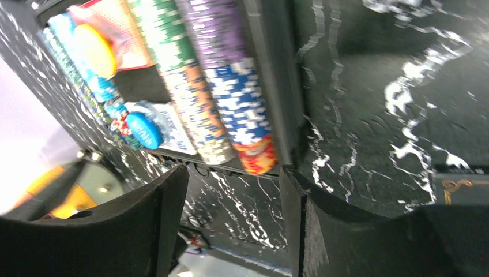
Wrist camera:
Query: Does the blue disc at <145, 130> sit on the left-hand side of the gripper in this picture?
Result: yes
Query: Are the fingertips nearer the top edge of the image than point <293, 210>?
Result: yes
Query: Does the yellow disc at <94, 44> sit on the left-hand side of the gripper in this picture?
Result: yes
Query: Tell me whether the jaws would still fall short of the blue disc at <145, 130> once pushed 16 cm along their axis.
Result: no
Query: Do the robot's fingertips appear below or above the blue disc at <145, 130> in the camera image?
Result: below
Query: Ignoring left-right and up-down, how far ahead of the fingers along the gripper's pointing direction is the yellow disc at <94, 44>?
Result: approximately 5.4 in
